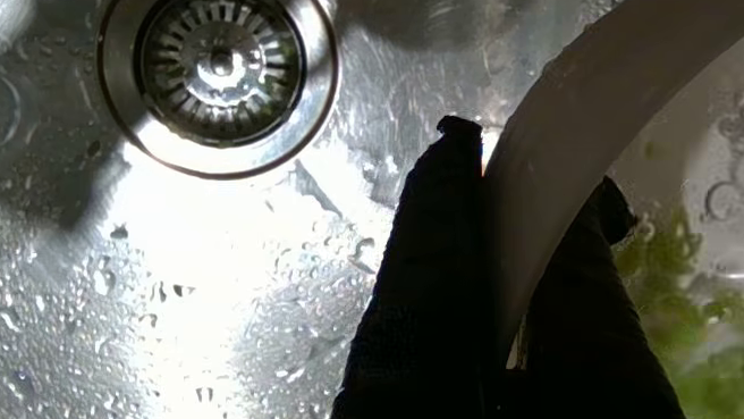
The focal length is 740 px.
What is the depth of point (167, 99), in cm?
39.2
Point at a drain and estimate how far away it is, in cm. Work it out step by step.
Location: (218, 59)
Edge pixels: (100, 60), (335, 60)
Size in the image = 335 - 100 = 235 px
Physical size ≈ 12.1 cm
Distance = focal length · physical size / size in the image = 740 · 12.1 / 235 = 38.1 cm
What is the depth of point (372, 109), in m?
0.42
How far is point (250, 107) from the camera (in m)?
0.40
